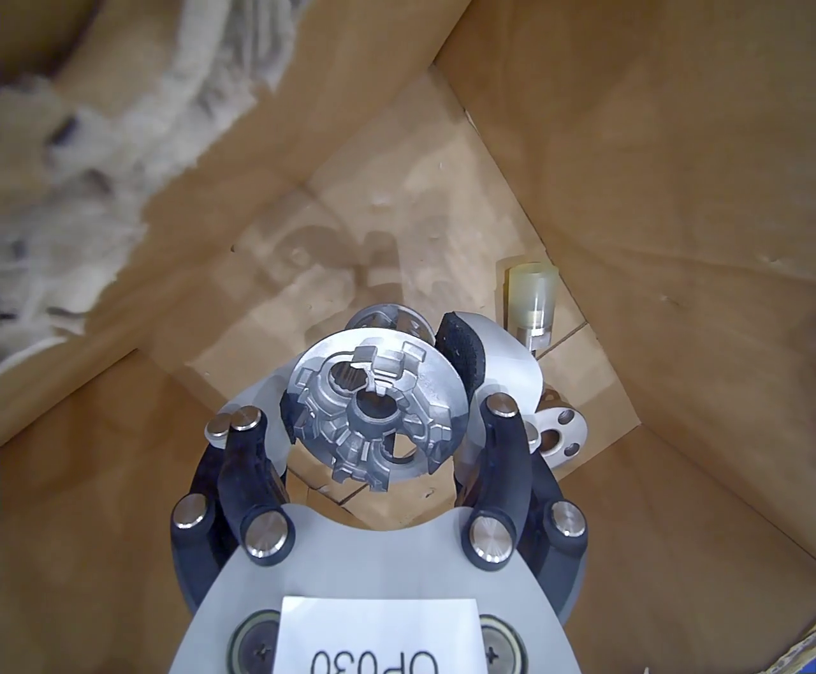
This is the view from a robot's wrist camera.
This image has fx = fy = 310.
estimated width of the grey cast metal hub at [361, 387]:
52 mm
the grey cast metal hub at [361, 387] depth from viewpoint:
97 mm
